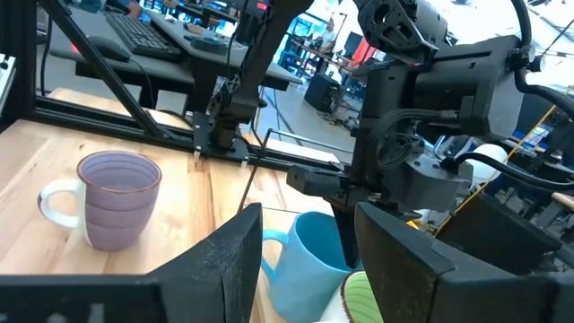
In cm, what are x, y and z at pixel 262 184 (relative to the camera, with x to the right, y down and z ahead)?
(-4.7, 4.6, 62.5)

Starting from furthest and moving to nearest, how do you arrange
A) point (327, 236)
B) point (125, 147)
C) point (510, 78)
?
point (125, 147), point (327, 236), point (510, 78)

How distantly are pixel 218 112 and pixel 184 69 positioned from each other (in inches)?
14.87

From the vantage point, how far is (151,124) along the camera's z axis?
582 mm

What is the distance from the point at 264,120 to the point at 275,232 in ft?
10.059

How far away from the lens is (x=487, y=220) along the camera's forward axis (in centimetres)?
205.3

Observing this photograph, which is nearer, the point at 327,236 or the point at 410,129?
the point at 410,129

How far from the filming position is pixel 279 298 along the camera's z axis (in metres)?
0.311

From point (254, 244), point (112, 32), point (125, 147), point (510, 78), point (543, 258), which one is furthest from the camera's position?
point (543, 258)

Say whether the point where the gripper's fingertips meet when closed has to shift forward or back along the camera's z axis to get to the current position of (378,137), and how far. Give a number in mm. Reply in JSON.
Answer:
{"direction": "forward", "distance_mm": 159}

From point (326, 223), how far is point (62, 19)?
0.515 m

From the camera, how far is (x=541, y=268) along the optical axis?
1.992 meters

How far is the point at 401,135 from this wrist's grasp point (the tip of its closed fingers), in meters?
0.187

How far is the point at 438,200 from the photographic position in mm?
256

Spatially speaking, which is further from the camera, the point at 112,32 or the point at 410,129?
the point at 112,32

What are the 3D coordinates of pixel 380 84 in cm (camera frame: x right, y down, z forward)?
(9.0, -7.3, 27.2)

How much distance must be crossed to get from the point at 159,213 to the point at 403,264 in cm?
42.9

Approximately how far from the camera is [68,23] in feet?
1.521

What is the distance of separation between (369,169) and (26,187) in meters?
0.437

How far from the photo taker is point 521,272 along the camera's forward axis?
1927mm

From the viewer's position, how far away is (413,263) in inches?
2.57

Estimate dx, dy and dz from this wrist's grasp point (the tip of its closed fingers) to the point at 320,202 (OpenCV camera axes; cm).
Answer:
(7.0, 7.0, 54.2)

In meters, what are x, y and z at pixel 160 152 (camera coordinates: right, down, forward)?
(-0.247, -0.022, 0.582)

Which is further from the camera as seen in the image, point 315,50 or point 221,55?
point 315,50

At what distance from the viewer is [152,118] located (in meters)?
0.582

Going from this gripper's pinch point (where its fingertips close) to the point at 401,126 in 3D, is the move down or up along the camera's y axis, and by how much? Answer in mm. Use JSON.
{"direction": "up", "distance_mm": 52}

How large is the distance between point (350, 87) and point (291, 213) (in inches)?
174.79
